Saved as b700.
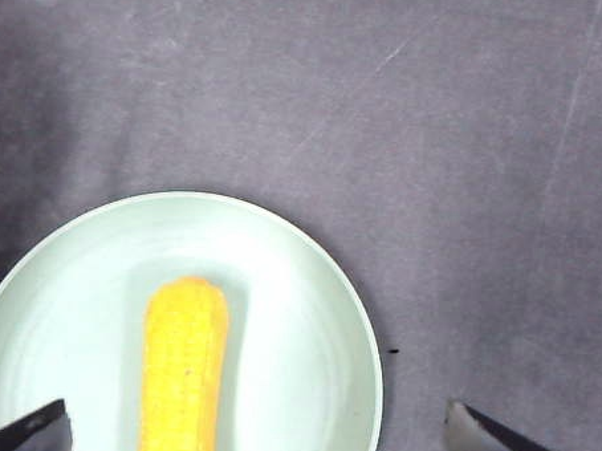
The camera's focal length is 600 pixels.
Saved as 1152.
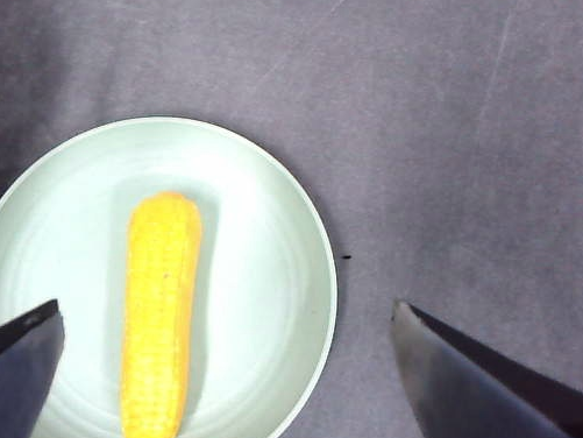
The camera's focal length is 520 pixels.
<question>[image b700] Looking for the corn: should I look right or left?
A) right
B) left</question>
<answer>B)</answer>
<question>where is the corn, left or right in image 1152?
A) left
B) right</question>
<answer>A)</answer>
